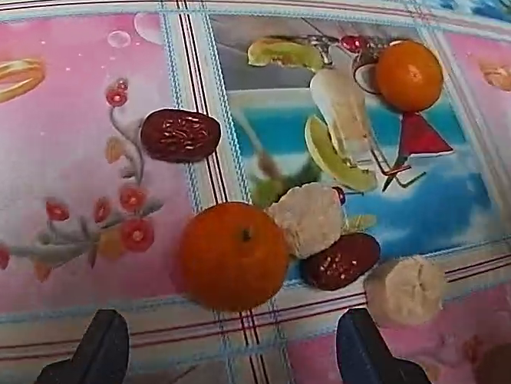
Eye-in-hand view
> Edge to edge, how wide is the orange at (231, 249)? Round it. Tell me briefly.
Probably around 3cm.
> which of the orange at (231, 249) and the pale fruit chunk at (308, 214) does the camera see from farther away
Tell me briefly.
That would be the pale fruit chunk.
